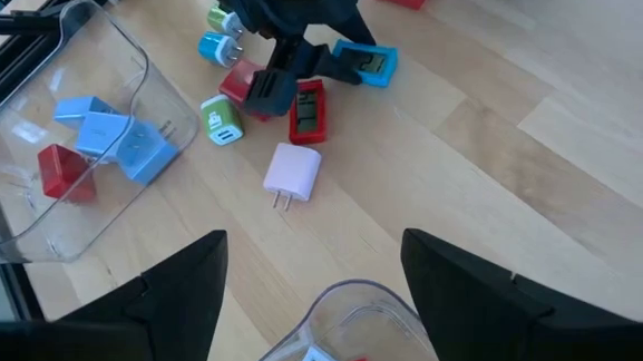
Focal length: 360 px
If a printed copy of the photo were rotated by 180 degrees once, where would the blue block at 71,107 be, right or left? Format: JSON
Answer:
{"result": "right"}
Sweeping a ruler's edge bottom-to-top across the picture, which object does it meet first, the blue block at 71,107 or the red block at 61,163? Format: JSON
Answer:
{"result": "the red block"}
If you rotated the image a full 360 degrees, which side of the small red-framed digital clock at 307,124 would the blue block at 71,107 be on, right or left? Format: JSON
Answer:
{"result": "left"}
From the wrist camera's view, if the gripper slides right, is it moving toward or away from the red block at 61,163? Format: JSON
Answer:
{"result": "away from"}
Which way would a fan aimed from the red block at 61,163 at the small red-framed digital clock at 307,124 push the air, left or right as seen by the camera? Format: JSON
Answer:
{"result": "right"}
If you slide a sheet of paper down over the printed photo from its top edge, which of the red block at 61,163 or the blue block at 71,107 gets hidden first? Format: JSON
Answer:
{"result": "the blue block"}
